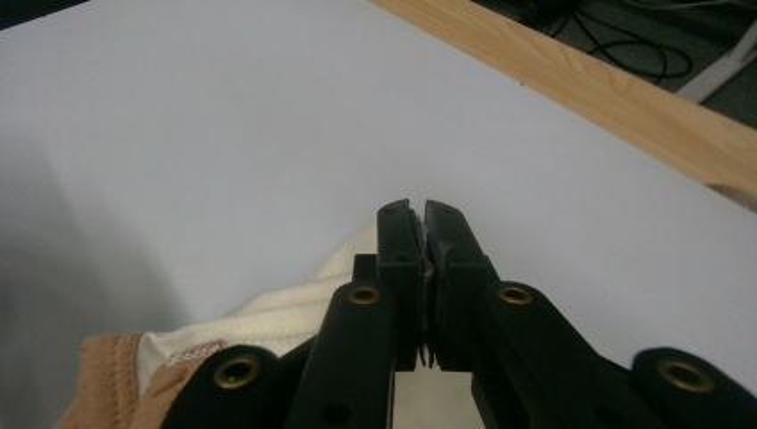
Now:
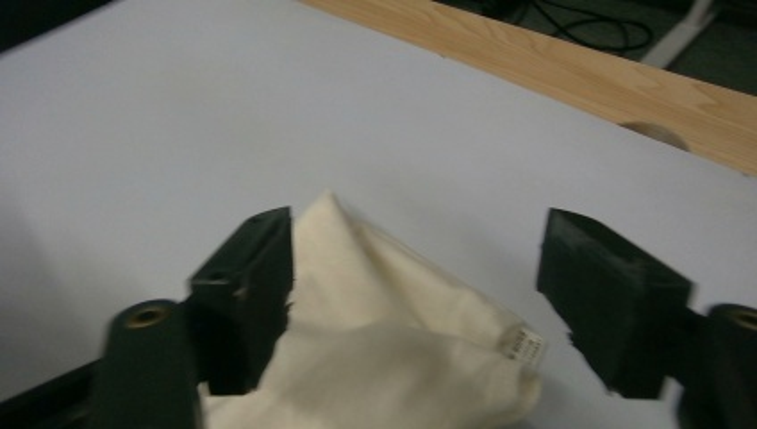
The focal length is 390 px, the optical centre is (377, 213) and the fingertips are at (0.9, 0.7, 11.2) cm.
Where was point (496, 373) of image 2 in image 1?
out of view
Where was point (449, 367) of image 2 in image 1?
out of view
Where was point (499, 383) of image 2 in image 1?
out of view
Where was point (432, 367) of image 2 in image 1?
out of view
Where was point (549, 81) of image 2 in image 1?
[628, 125]
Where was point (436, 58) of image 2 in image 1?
[515, 85]
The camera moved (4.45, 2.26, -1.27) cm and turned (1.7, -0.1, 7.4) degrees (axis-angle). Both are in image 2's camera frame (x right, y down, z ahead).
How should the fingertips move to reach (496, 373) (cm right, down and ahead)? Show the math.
Same point in image 1: out of view, so can't triangulate
Depth ≈ 15.0 cm
Right of the camera = (x − centre x) × depth ÷ focal length = (496 − 377) × 15.0 ÷ 390 = 4.6 cm
Down from the camera = (y − centre y) × depth ÷ focal length = (373 − 213) × 15.0 ÷ 390 = 6.2 cm
Offset = (right, down, depth) − fingertips = (4.6, 6.2, 15.0) − (0.9, 0.7, 11.2) = (3.7, 5.5, 3.8) cm
Between the fingers? no
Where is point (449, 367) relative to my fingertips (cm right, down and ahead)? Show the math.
Same point in image 1: out of view, so can't triangulate
Depth ≈ 15.4 cm
Right of the camera = (x − centre x) × depth ÷ focal length = (449 − 377) × 15.4 ÷ 390 = 2.8 cm
Down from the camera = (y − centre y) × depth ÷ focal length = (367 − 213) × 15.4 ÷ 390 = 6.1 cm
Offset = (right, down, depth) − fingertips = (2.8, 6.1, 15.4) − (0.9, 0.7, 11.2) = (1.9, 5.4, 4.2) cm
Between the fingers? no
